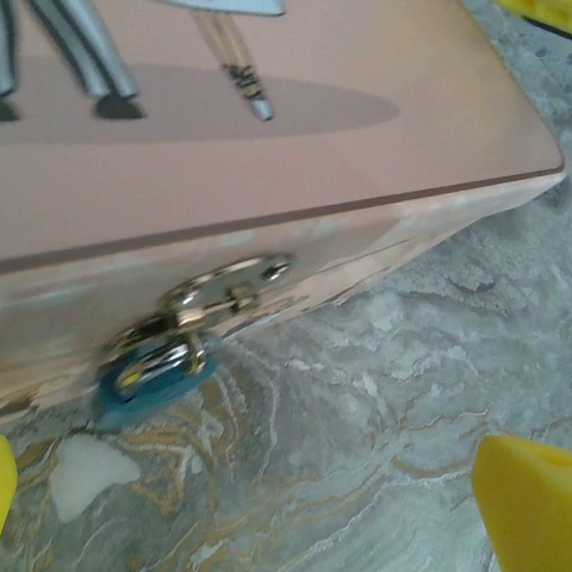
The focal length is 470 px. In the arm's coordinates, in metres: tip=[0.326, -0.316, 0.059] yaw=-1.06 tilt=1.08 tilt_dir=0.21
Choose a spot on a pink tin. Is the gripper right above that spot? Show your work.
Pink tin: pixel (206, 155)
Spot straight below the gripper: (168, 489)
Error right in the image ≈ -0.030 m (measured parallel to the ground, though from here the point appears right of the landing spot)
Error up in the image ≈ 0.028 m
Image right, in the arm's axes = (cos(yaw), sin(yaw)) = (cos(-1.06), sin(-1.06)) = (0.489, -0.872)
Image up, in the arm's axes = (-sin(yaw), cos(yaw)) = (0.872, 0.489)
Move = error right × image right + error up × image up = -0.030 × (0.489, -0.872) + 0.028 × (0.872, 0.489) = (0.010, 0.040) m
New position = tip + move = (0.326, -0.316) + (0.010, 0.040) = (0.336, -0.276) m
Length of the move = √(0.010² + 0.040²) = 0.041 m
Lined up (within 0.02 m)? 0.041 ≥ 0.02, so no
